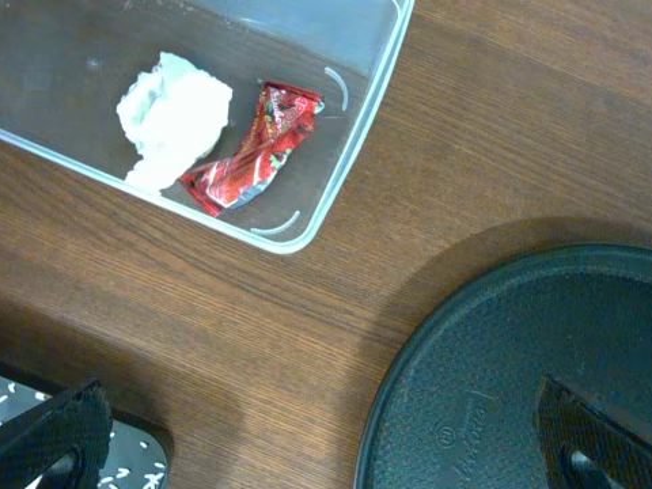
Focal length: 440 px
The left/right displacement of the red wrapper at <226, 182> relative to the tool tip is 6.7 cm left.
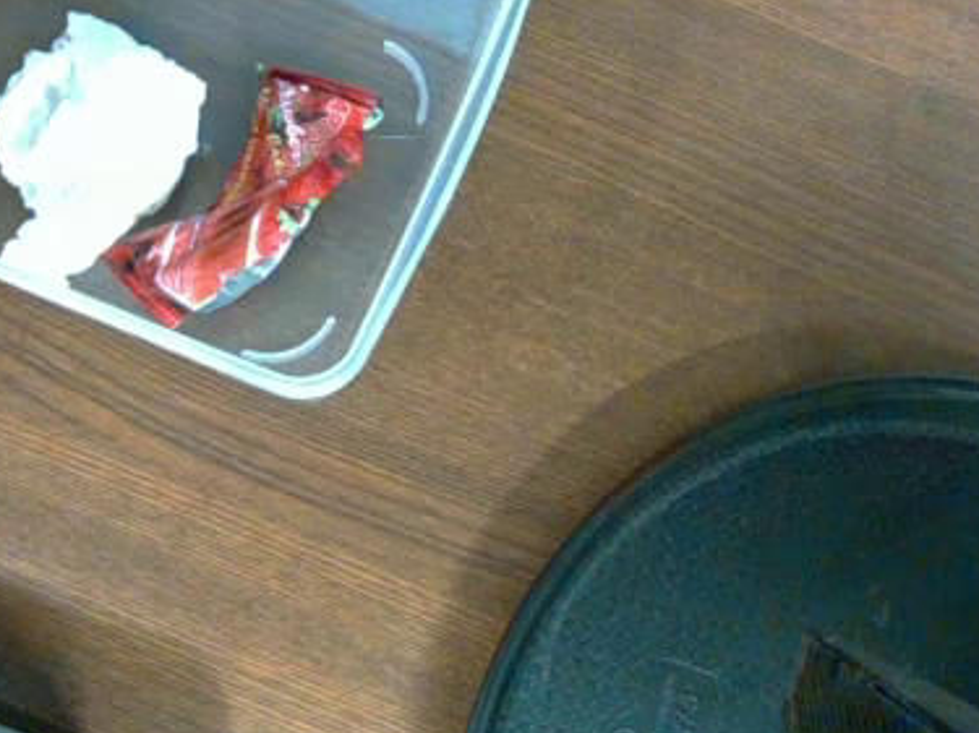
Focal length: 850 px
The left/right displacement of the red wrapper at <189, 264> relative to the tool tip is 6.9 cm left.
